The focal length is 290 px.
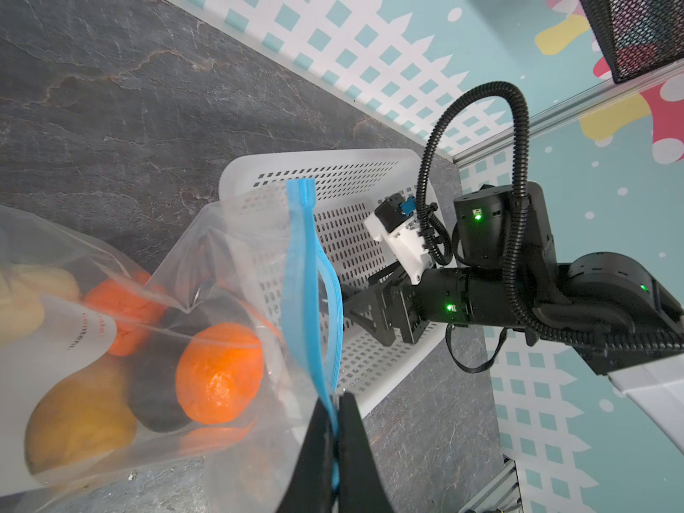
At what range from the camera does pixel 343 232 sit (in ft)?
1.53

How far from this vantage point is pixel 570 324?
8.78 inches

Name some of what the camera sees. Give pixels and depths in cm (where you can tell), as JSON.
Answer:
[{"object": "bench", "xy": [50, 111], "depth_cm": 25.3}, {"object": "zip-top bag", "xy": [205, 240]}, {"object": "food", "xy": [218, 372]}]

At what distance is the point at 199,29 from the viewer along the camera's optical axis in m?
0.36

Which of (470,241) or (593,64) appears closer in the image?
(470,241)

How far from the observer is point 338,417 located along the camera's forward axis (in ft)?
0.28

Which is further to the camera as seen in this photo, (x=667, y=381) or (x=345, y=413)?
(x=667, y=381)

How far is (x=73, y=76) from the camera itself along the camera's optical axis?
268 millimetres

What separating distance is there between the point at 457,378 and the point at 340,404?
0.61 meters

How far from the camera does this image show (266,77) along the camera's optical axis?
41.8 centimetres

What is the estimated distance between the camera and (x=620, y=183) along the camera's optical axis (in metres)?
0.60

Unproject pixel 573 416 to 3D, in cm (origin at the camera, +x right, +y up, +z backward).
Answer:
(48.4, -31.2, -62.8)

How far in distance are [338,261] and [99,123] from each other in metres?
0.32

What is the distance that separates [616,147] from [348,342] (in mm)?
677

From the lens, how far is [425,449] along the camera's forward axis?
509mm

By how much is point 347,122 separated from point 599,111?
1.846ft

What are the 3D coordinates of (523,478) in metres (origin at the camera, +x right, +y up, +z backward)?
(0.414, -0.475, -0.687)

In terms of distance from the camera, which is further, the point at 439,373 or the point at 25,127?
the point at 439,373
